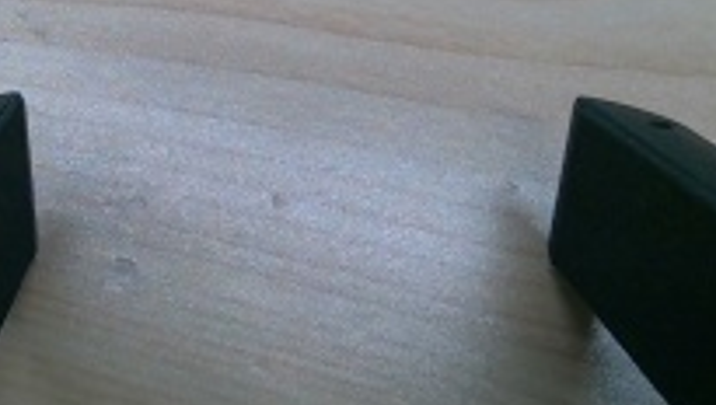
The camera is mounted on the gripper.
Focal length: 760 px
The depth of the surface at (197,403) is 9.8cm.
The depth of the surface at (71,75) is 11.2cm.
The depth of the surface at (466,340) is 10.8cm.
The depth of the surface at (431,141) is 11.8cm.
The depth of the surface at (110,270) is 10.2cm.
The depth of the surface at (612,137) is 8.7cm.
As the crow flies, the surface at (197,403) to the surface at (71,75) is 5.3cm.
